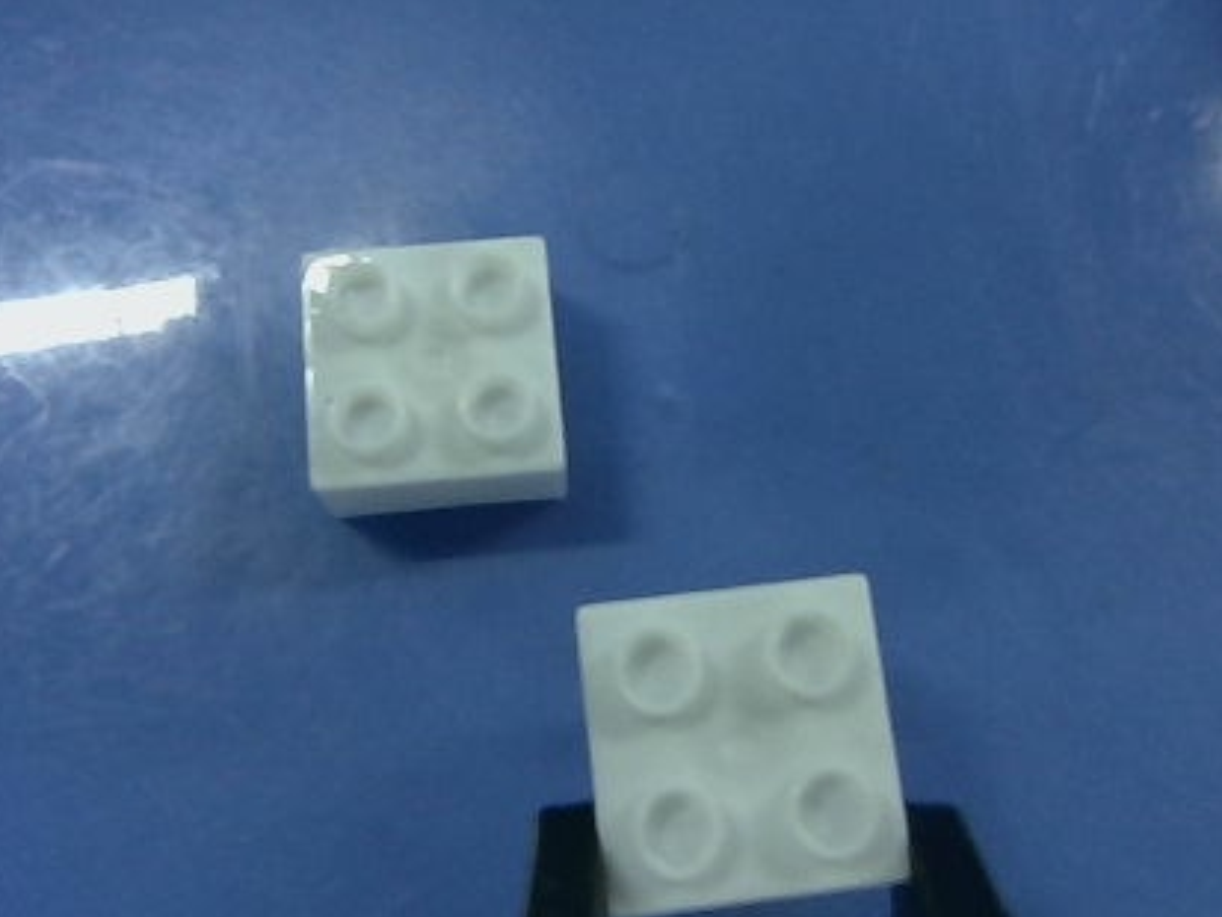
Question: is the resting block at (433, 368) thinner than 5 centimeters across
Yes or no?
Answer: yes

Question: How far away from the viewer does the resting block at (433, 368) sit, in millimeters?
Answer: 172 millimeters

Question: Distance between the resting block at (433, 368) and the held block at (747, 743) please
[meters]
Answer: 0.062 meters

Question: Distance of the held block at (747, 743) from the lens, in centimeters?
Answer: 14.3 centimeters

